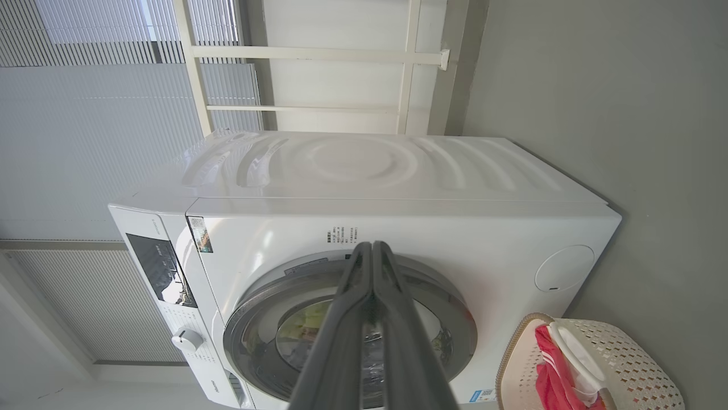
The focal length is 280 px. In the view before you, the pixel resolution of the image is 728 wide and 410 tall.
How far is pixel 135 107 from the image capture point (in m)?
1.027

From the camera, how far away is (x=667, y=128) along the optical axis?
1.165 ft

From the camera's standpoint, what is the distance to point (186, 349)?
0.514 m

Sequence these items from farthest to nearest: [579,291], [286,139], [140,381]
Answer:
[140,381] → [286,139] → [579,291]

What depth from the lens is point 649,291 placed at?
38.2 cm

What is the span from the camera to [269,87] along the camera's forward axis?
0.980m

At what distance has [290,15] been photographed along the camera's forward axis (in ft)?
2.960

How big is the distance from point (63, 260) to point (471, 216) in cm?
199.3

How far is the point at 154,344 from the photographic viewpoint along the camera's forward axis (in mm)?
1702

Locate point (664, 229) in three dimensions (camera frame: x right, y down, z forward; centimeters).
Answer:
(40.6, 3.4, 36.2)

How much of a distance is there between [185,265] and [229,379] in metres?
0.319

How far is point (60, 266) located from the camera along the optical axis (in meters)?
1.379

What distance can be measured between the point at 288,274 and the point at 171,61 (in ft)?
3.328

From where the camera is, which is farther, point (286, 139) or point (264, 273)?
point (286, 139)

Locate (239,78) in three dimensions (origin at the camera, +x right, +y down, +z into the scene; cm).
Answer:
(-44.5, -44.4, 96.7)

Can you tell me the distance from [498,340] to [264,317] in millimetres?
442

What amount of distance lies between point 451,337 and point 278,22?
1039mm

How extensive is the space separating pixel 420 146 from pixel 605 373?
460mm

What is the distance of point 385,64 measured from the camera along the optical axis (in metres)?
0.952

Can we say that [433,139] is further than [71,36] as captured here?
No

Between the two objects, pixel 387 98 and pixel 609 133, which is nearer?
pixel 609 133

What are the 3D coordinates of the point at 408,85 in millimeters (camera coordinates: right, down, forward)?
(145, -409, 951)

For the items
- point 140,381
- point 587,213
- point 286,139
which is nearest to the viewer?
point 587,213
